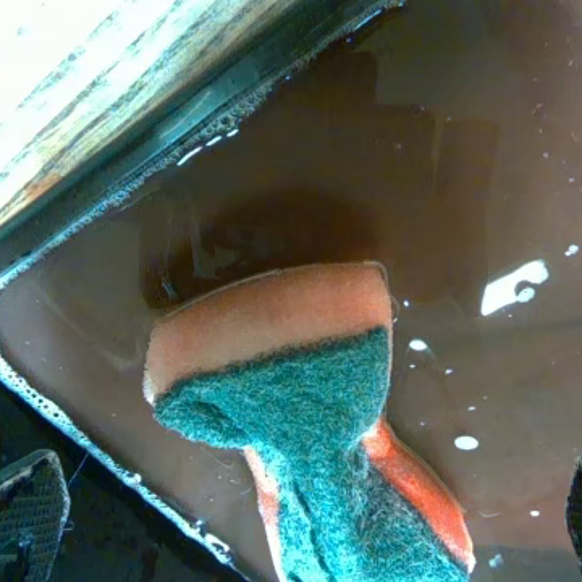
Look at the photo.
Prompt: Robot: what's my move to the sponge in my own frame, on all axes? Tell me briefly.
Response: Approximately 0.8 cm left, 1.9 cm up and 1.2 cm forward.

